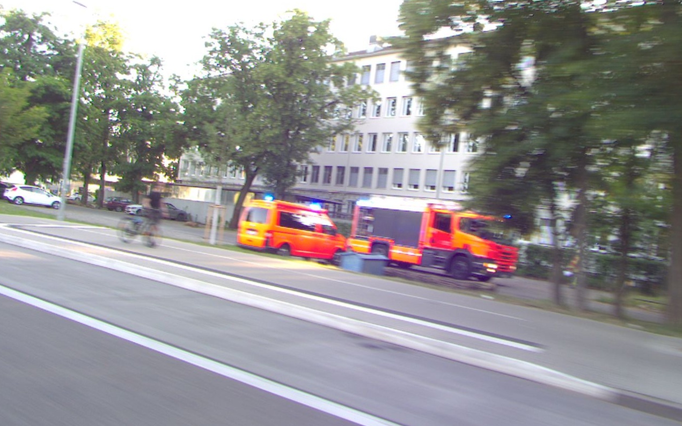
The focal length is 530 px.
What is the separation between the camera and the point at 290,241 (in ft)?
64.6

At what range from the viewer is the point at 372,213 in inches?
1019

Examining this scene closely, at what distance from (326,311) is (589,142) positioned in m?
6.71

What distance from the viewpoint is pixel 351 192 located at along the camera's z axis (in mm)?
51544

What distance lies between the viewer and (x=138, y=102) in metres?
56.0

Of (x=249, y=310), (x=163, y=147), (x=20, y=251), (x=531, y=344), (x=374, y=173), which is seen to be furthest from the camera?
(x=163, y=147)

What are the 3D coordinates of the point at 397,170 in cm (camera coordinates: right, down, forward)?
(520, -376, 4815)

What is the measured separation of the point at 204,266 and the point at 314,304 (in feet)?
13.5

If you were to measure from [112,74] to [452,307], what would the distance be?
5854 cm

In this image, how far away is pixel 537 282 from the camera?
26940 millimetres

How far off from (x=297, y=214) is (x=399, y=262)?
705 centimetres

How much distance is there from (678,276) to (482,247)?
31.5 ft

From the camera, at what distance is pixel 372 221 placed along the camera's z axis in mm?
25568

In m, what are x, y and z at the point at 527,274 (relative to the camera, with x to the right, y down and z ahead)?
(10.46, 3.29, 29.11)

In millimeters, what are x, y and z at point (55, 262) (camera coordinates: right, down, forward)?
(-6015, 1014, 11454)

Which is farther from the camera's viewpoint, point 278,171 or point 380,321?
point 278,171

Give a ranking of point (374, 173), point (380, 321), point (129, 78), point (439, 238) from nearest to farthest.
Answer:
point (380, 321) < point (439, 238) < point (374, 173) < point (129, 78)

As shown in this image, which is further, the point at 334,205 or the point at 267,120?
the point at 334,205

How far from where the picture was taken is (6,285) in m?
8.08

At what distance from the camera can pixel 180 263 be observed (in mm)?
12176

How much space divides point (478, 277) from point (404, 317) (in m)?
14.0

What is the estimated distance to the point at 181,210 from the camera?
5082 centimetres

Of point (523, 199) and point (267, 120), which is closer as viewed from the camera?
point (523, 199)
